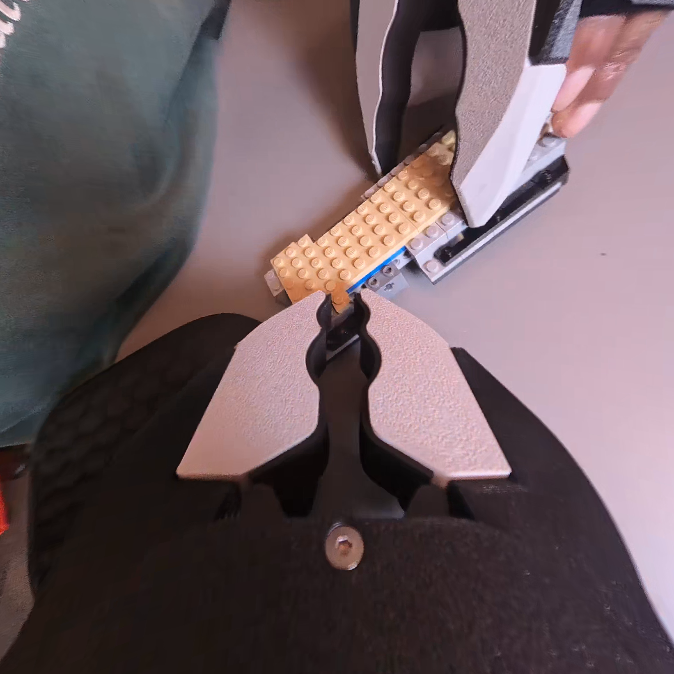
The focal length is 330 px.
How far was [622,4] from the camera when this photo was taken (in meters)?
0.077

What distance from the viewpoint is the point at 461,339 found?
14.7 centimetres

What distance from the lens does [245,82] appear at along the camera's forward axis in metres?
0.234

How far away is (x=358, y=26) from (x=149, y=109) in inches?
5.46

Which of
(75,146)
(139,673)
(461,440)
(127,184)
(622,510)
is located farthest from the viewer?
(127,184)

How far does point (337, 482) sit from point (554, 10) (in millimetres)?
176

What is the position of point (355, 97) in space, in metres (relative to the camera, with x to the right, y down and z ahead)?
(0.012, -0.148, 0.194)

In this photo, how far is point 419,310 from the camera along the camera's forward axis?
15.7 centimetres

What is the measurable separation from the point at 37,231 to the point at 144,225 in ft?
0.166

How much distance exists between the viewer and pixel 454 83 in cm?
16.1

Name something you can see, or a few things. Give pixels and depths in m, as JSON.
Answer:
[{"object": "small tan plate", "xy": [340, 300], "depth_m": 0.145}, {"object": "model", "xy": [368, 241], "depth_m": 0.145}, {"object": "green sweatshirt", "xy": [57, 135], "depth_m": 0.164}]

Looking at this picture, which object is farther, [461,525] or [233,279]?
[233,279]

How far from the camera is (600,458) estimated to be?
0.122 metres

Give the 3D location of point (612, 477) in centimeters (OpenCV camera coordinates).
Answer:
(9.9, 5.0, 12.0)

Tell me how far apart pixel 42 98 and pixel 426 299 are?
0.210 m

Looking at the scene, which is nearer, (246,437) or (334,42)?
(246,437)

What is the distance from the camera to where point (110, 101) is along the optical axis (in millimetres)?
179

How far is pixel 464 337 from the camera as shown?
14.7 cm
